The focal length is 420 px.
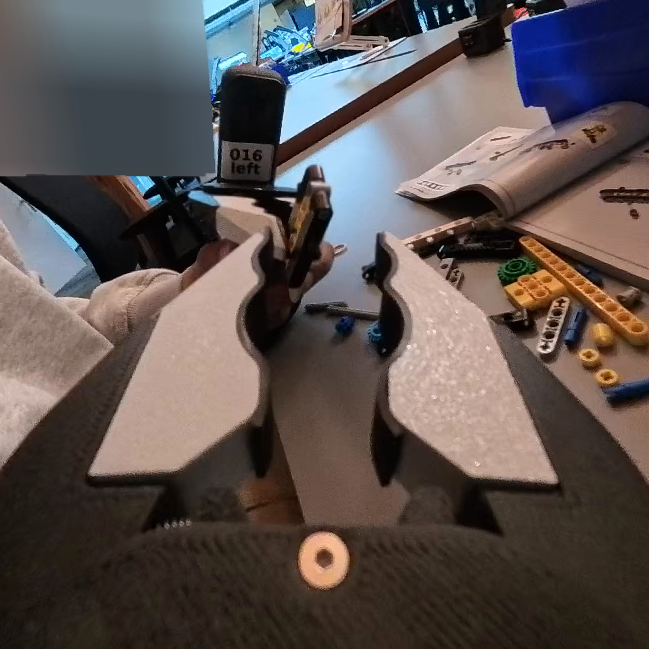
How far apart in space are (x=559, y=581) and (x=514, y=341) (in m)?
0.046

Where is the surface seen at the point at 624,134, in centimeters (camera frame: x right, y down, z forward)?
(20.4, -13.2, 26.7)

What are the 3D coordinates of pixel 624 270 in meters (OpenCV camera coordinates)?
(0.152, -0.030, 0.208)

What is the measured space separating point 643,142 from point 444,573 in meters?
0.345

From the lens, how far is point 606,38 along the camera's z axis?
0.254 meters

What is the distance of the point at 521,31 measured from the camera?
0.302 metres

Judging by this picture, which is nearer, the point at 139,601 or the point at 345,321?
the point at 139,601

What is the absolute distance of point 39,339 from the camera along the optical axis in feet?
0.879

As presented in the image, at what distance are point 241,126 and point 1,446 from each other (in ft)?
0.763

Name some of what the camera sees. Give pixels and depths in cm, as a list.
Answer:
- black-and-yellow lego assembly (306, 223): 16.4 cm
- grey table (441, 120): 53.1 cm

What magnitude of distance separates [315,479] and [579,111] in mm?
342

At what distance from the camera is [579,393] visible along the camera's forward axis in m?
0.183

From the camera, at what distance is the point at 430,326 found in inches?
3.62

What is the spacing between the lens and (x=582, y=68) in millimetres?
286

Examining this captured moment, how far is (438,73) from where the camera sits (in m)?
0.740

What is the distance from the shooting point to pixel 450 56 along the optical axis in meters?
0.793

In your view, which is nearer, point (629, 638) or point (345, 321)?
point (629, 638)
